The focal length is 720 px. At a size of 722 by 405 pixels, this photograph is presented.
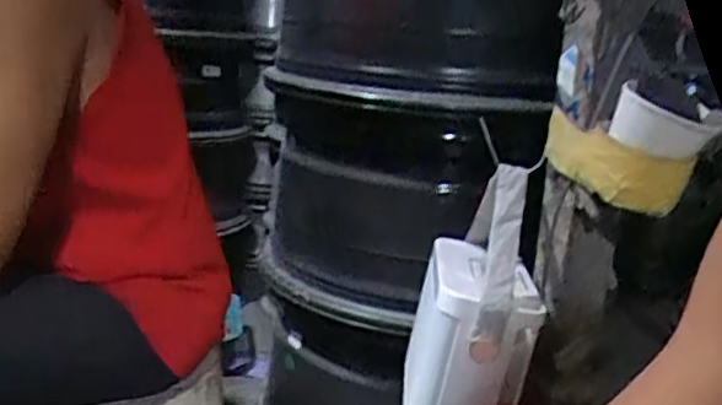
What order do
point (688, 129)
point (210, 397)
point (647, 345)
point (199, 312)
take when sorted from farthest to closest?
point (210, 397)
point (199, 312)
point (647, 345)
point (688, 129)

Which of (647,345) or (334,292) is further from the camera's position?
(334,292)

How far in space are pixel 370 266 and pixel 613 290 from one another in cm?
31.4

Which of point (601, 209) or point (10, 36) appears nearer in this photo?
point (601, 209)

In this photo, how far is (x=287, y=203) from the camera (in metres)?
1.270

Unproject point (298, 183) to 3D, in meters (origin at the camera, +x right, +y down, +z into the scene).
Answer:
(-0.108, -0.033, 1.254)

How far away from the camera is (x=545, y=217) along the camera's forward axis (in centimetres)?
69.5

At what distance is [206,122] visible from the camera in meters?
1.387

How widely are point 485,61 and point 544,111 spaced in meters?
0.091

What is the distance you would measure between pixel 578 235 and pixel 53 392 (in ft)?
1.779

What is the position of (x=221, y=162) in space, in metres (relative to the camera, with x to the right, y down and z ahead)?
(-0.281, -0.081, 1.456)

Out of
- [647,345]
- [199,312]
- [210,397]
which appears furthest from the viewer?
[210,397]

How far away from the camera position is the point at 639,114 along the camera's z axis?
1.948 ft

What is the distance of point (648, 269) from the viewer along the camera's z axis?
68.8 cm

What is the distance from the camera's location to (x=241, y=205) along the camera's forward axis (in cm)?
159.1

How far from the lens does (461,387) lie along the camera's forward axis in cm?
65.1

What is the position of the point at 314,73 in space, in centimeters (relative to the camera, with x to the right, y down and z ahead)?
(-5.0, -14.1, 78.6)

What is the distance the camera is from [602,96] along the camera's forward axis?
63.5 centimetres

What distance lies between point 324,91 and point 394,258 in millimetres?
235

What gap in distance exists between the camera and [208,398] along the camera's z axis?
928mm

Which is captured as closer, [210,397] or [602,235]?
[602,235]

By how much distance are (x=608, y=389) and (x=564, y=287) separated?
0.121 meters

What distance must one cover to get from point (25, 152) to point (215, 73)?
2.644 feet
